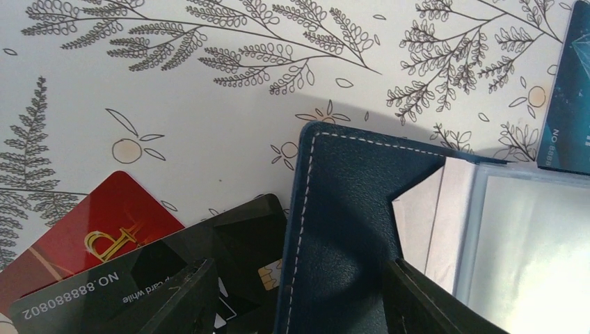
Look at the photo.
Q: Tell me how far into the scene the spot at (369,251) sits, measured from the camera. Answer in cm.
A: 9.3 cm
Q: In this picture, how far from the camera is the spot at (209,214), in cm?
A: 10.0 cm
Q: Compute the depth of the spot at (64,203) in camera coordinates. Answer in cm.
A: 9.0 cm
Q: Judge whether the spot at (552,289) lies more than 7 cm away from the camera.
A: Yes
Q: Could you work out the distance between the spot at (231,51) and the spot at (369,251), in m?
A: 0.077 m
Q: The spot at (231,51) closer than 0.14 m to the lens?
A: Yes
